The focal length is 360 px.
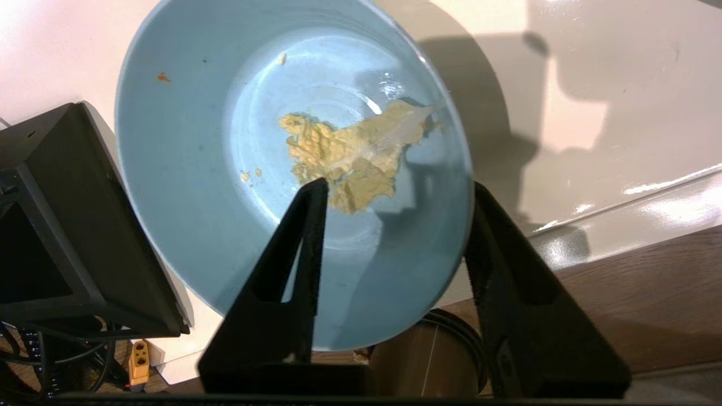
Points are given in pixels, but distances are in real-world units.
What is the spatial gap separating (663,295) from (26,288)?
2.369ft

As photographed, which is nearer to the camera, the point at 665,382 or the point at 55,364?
the point at 55,364

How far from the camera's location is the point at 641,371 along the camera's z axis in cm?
58.2

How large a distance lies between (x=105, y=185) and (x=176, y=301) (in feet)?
0.274

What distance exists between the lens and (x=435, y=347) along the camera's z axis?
2.247 feet

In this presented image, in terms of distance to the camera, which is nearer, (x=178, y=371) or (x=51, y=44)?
(x=51, y=44)

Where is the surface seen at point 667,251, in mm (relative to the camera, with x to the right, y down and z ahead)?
(429, 65, 508)

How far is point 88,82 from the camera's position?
192 millimetres

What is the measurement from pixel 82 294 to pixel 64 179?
61 millimetres

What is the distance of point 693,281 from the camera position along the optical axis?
51.0 centimetres

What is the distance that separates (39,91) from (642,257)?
68.1 centimetres

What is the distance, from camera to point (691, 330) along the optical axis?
1.754 ft

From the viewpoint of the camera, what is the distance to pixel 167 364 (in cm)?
26.8

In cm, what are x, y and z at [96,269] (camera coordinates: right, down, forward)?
(-14.3, 3.4, 19.2)

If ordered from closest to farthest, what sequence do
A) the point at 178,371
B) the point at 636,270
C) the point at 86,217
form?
the point at 86,217 → the point at 178,371 → the point at 636,270

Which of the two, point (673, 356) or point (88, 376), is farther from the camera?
point (673, 356)

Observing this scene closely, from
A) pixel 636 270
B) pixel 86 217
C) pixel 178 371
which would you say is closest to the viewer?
pixel 86 217

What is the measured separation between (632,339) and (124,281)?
2.258 ft

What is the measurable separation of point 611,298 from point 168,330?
1.991 feet

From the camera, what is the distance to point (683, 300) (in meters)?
0.523

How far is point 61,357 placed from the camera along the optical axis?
278 mm

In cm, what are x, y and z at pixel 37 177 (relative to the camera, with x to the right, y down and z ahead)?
(-15.8, -1.3, 17.4)

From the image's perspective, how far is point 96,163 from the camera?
197 millimetres
